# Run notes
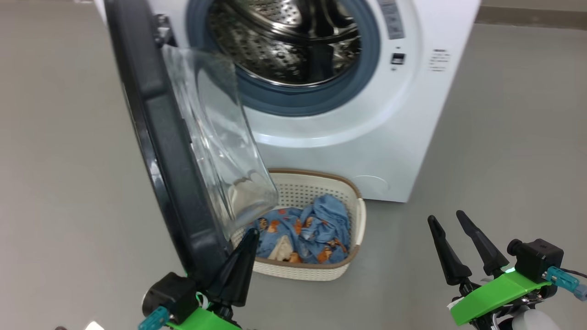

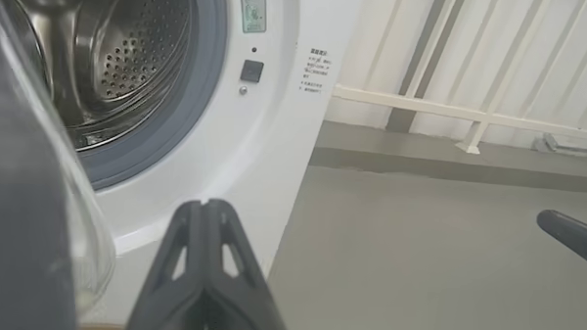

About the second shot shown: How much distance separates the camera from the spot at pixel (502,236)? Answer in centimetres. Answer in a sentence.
The estimated depth of the spot at pixel (502,236) from the camera is 141.9 centimetres.

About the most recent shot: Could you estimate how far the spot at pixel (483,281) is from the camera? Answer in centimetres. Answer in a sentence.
Measured from the camera, the spot at pixel (483,281) is 117.8 centimetres away.

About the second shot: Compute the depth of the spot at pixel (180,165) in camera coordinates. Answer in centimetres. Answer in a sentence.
The distance from the camera to the spot at pixel (180,165) is 51.1 centimetres.

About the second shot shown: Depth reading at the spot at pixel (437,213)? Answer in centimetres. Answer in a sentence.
The z-distance from the camera to the spot at pixel (437,213) is 143.8 centimetres.

